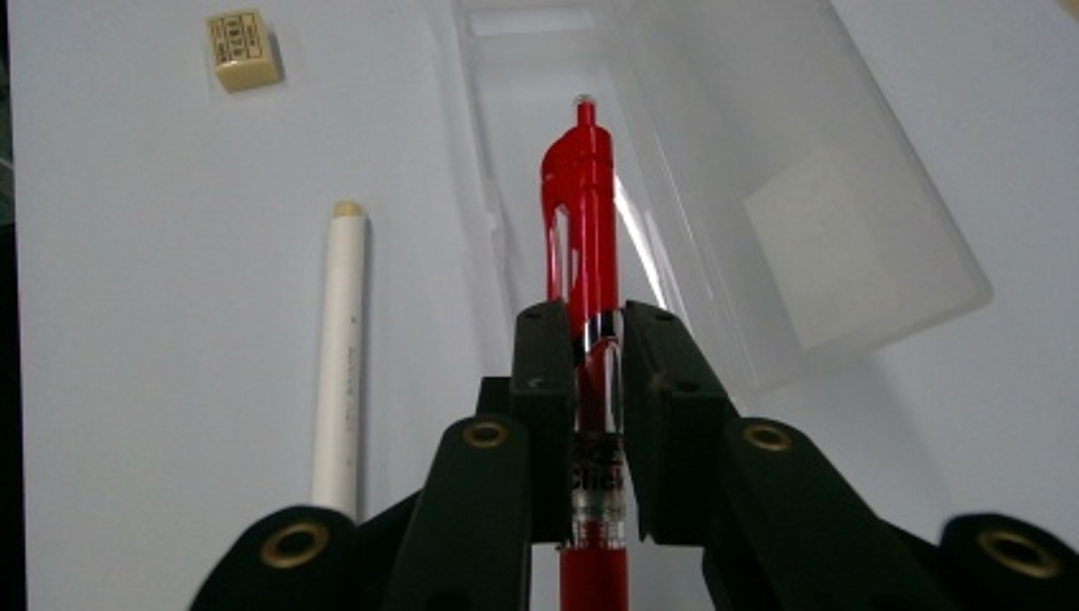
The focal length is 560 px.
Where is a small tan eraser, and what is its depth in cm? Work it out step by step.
Location: (243, 49)
Edge pixels: (213, 57), (270, 43)
Apparent size = √((270 − 213)² + (57 − 43)²) = 59 px
True size ≈ 2.3 cm
Distance from the camera = focal length × true size / apparent size = 560 × 2.3 / 59 = 21.8 cm
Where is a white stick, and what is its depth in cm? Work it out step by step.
Location: (342, 355)
Edge pixels: (320, 359), (361, 360)
Apparent size = √((361 − 320)² + (360 − 359)²) = 41 px
True size ≈ 1.3 cm
Distance from the camera = focal length × true size / apparent size = 560 × 1.3 / 41 = 17.8 cm
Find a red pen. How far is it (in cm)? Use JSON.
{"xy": [586, 255], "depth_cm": 10.4}
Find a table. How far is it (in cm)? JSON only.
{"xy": [128, 316], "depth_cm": 19.4}
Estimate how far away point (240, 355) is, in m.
0.19
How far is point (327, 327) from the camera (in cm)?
18.8
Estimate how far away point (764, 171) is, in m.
0.18
